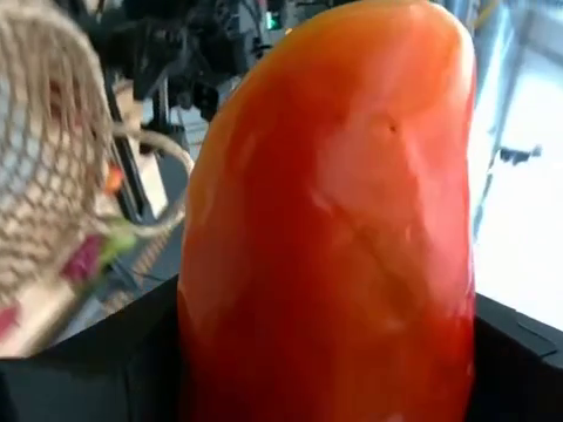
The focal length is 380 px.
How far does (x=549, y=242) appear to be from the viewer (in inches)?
153.20

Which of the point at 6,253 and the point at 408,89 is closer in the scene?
the point at 408,89

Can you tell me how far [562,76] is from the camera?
3.802m

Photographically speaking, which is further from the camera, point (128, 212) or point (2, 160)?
point (128, 212)

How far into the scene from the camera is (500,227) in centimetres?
418.2

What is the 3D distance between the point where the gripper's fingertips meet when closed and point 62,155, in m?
0.450

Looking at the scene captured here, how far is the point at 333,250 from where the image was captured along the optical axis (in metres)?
0.062

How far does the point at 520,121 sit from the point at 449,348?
4.755m

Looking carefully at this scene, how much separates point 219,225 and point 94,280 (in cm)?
74.3

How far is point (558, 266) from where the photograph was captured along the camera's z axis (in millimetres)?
3846

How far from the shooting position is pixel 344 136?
2.53 inches

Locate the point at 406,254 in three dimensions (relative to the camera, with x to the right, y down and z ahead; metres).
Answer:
(0.021, 0.007, 0.065)

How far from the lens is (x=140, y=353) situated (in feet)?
0.209

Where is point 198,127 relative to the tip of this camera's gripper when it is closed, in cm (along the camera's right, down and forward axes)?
(-13.1, -14.4, 45.6)

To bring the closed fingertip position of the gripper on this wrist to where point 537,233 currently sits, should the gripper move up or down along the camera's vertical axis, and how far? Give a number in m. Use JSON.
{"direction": "down", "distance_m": 0.218}

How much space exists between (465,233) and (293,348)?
0.124ft

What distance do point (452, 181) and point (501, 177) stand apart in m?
4.713

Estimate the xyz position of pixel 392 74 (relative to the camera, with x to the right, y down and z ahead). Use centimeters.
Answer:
(1.9, -2.4, 6.7)

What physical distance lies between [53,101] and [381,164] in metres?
0.491

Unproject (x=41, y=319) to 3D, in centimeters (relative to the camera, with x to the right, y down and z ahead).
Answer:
(-38.7, 17.5, 59.8)

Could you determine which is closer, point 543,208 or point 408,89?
point 408,89

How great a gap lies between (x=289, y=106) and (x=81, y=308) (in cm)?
73.7

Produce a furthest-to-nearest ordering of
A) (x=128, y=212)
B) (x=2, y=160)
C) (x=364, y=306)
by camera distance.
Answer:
1. (x=128, y=212)
2. (x=2, y=160)
3. (x=364, y=306)

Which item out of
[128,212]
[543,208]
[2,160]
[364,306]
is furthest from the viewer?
[543,208]

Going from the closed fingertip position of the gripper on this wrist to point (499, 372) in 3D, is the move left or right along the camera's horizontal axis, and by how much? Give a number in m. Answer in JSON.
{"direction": "right", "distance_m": 0.031}

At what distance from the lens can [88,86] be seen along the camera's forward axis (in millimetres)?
383

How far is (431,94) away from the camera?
0.227ft
